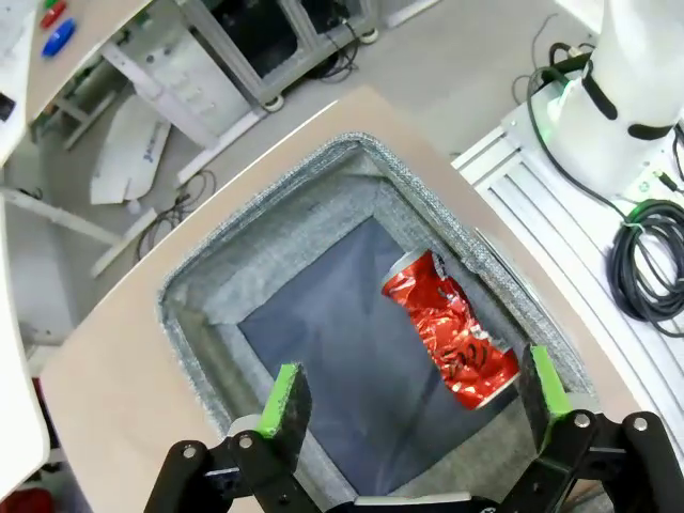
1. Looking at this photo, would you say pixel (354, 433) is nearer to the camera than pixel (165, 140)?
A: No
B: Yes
B
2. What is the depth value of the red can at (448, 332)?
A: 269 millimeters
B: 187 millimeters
A
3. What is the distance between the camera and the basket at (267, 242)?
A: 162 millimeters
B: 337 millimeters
B
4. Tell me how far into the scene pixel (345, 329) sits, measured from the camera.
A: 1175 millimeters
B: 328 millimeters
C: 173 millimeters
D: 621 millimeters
B
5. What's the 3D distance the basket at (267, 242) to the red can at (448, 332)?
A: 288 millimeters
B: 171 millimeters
B
